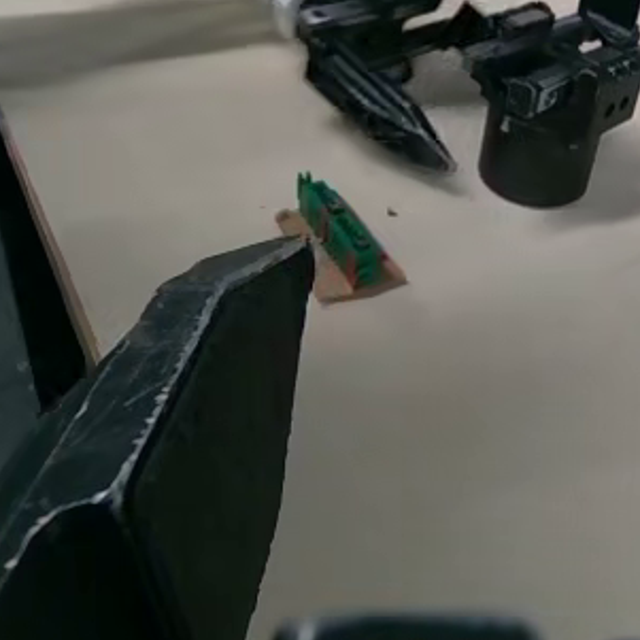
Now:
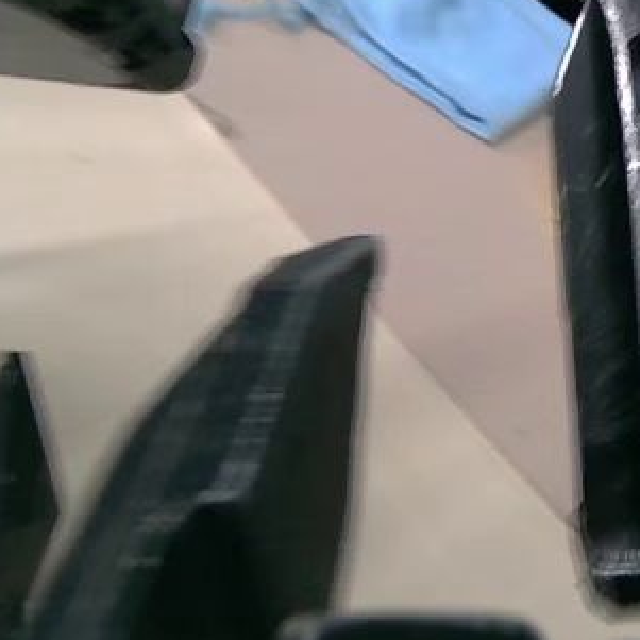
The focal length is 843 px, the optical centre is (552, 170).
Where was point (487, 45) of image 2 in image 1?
out of view
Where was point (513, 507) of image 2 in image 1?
out of view
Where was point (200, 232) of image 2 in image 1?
hidden
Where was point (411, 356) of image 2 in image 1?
out of view
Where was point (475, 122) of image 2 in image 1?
out of view
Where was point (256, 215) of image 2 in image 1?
out of view
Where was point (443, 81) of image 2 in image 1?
out of view
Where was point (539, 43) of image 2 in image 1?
out of view
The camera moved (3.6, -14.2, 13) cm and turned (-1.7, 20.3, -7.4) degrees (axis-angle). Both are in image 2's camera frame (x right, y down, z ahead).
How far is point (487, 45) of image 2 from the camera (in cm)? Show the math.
In image 1: out of view, so can't triangulate
Depth by eye ≈ 66.5 cm
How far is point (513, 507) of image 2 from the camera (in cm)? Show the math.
In image 1: out of view, so can't triangulate
Depth by eye ≈ 34.4 cm
